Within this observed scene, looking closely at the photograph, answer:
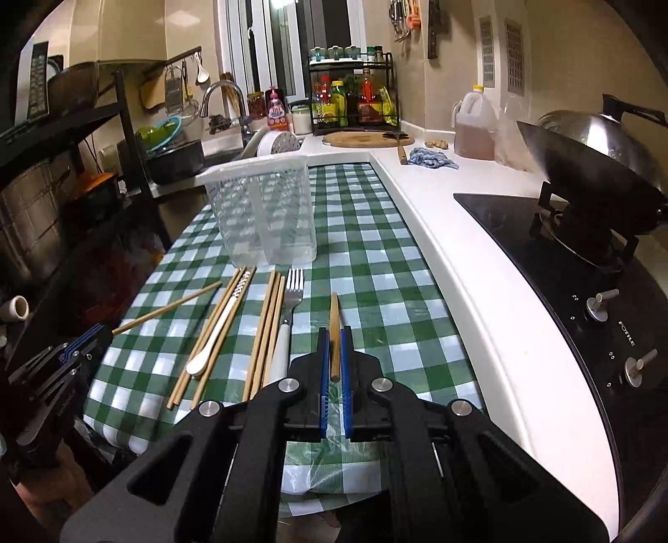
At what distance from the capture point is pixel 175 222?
85.2cm

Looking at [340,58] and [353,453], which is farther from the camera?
[340,58]

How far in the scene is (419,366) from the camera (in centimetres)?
23.7

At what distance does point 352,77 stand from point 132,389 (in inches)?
53.15

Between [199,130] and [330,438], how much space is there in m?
1.49

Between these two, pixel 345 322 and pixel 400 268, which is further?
pixel 400 268

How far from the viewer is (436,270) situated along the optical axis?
11.87 inches

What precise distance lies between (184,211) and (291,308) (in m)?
0.77

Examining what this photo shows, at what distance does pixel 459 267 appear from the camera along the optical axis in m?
0.27

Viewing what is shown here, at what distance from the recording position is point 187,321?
0.31 meters

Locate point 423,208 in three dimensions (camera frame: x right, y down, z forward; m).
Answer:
(0.144, -0.104, 0.387)

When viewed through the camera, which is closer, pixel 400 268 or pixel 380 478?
pixel 380 478

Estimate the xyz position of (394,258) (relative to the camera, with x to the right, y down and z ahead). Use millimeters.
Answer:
(91, -22, 378)

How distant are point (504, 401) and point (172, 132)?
4.787 feet

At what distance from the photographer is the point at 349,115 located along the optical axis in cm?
103.2

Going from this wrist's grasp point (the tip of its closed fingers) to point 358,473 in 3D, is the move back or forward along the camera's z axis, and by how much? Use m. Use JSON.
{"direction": "forward", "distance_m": 0.032}

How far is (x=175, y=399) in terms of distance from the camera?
21.3cm

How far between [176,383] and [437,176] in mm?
607

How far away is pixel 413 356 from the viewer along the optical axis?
248mm

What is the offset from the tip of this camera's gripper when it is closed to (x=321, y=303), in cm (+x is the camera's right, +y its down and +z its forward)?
(-1.7, 0.1, 19.0)

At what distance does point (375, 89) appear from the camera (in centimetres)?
94.3

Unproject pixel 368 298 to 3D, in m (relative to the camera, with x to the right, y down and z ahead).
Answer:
(0.044, 0.031, 0.319)

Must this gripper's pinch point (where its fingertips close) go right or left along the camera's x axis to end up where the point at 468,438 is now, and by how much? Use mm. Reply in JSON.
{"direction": "right", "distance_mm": 36}

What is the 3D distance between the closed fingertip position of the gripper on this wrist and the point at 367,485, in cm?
13.8

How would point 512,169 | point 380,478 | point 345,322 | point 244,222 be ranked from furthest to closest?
point 512,169 → point 244,222 → point 345,322 → point 380,478

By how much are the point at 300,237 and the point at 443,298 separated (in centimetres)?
21.4

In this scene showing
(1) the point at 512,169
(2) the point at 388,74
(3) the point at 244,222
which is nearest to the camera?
(3) the point at 244,222
